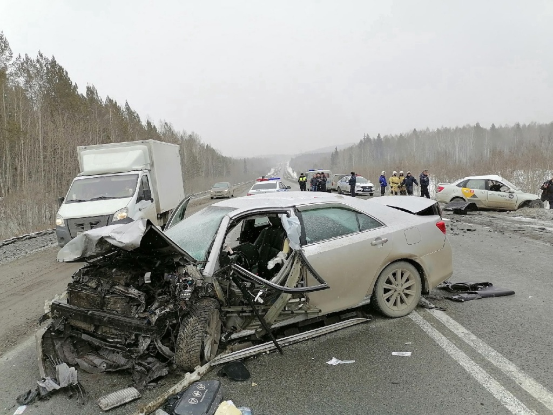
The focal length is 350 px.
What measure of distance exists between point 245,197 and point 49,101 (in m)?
44.6

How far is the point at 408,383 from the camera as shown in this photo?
290 centimetres

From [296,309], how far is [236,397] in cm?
104

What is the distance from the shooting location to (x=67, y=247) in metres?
3.21

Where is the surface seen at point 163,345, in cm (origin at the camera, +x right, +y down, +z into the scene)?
(-100, 122, 312)

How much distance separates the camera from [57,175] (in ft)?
98.3

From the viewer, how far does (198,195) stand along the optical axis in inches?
1686

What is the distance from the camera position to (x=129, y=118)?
65.3 meters

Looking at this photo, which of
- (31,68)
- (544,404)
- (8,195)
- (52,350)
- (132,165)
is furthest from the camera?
(31,68)

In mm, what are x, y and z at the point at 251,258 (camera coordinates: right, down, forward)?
(-309, 642, 4430)

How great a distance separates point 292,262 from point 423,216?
213 cm

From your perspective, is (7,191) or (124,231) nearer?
(124,231)

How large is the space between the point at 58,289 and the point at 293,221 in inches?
192

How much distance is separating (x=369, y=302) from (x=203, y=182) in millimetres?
71440

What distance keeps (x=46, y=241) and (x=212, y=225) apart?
1128 cm

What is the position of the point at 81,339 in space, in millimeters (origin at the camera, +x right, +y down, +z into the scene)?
(-1870, 1268, 3381)

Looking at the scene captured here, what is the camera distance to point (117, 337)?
3.09m

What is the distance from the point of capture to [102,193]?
390 inches

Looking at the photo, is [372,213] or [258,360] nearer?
[258,360]

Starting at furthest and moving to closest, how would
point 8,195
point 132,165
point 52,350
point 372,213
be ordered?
point 8,195 > point 132,165 > point 372,213 > point 52,350

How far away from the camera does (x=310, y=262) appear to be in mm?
3604

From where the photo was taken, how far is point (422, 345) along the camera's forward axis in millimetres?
3516
